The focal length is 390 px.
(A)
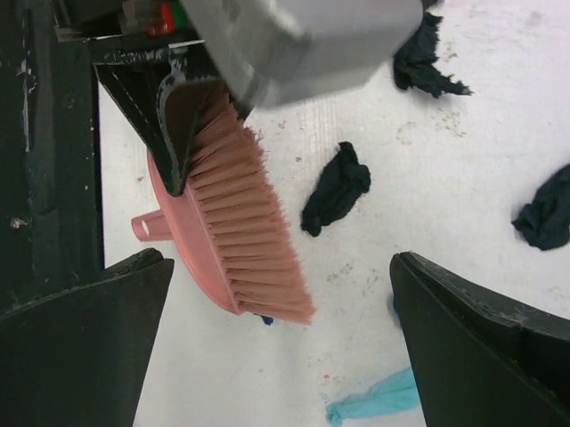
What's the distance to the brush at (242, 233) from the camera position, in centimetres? 19.4cm
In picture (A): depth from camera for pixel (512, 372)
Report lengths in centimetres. 7.2cm
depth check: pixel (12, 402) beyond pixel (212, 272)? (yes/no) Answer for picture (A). No
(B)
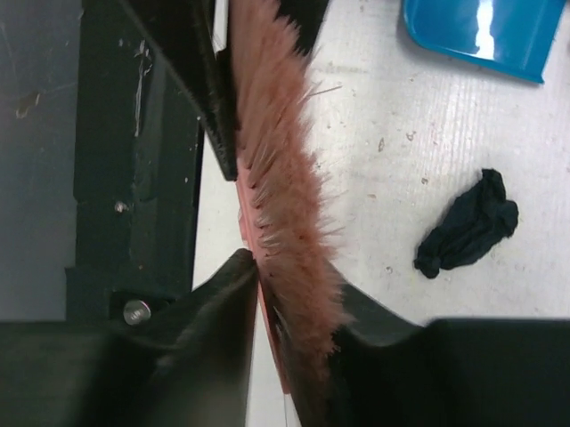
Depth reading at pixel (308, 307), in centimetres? 9.1cm
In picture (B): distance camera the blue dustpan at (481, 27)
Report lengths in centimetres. 28.8cm
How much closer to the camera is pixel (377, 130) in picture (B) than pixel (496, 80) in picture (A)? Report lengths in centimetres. 7.6cm
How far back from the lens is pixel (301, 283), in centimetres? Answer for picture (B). 9.3cm
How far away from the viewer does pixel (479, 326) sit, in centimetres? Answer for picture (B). 3.4cm
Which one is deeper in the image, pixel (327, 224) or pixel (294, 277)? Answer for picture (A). Pixel (327, 224)
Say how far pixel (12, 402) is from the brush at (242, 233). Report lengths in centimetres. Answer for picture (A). 13.3cm
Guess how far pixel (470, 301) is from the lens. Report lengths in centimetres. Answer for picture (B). 30.7cm
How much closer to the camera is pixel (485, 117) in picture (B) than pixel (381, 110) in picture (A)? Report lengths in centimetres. 9.2cm
